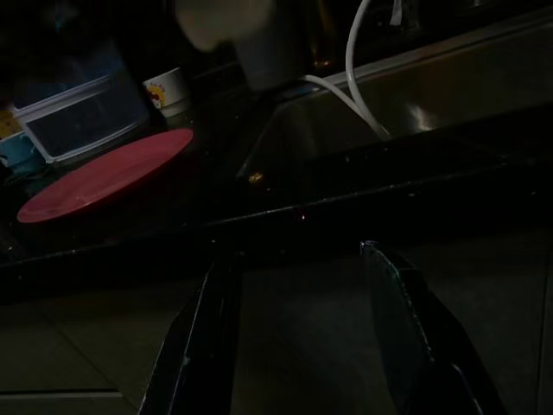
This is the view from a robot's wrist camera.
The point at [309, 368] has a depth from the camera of 36.3cm.
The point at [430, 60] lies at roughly 58.1cm from the camera.
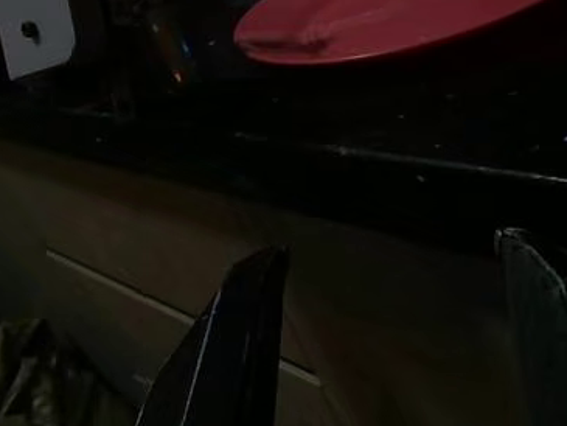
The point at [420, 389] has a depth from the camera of 39.1cm.
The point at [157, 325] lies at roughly 70.8cm from the camera.
